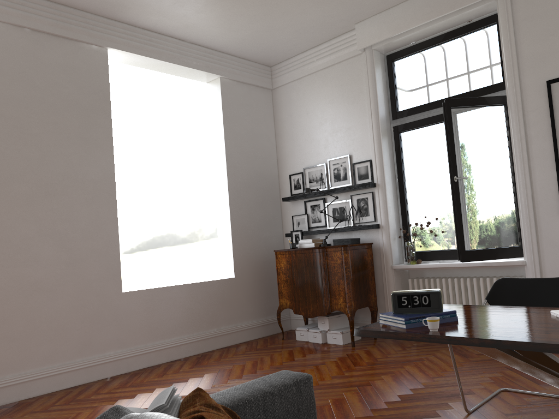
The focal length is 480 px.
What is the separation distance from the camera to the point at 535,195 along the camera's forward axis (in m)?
4.86

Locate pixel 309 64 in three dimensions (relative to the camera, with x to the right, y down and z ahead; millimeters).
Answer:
(427, -2202, 6829)

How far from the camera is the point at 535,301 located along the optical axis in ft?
11.5

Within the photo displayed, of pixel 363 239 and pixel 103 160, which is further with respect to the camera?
pixel 363 239

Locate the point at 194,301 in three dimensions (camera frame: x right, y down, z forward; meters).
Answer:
(-1.07, 1.02, 6.04)

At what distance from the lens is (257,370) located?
4949 mm

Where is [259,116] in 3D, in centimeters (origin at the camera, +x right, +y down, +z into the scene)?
(-30, -154, 719)

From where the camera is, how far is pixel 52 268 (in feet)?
16.0

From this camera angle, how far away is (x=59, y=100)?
16.7 feet

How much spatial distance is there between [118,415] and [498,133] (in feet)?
16.2

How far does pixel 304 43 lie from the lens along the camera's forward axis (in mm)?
6651

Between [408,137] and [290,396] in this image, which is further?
[408,137]

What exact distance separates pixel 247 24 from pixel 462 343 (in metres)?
4.90

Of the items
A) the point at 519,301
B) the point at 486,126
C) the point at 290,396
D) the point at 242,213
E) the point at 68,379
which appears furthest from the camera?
the point at 242,213

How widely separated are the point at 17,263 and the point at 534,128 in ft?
17.2

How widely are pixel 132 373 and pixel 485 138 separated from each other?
15.0 ft

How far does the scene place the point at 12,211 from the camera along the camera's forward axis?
4.66 meters

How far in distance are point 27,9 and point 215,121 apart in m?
2.62

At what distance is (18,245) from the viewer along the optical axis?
15.3 ft

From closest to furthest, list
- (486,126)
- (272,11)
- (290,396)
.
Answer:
(290,396), (486,126), (272,11)

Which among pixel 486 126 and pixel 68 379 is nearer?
pixel 68 379

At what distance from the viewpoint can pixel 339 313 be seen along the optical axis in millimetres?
6206

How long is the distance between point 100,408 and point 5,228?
193cm
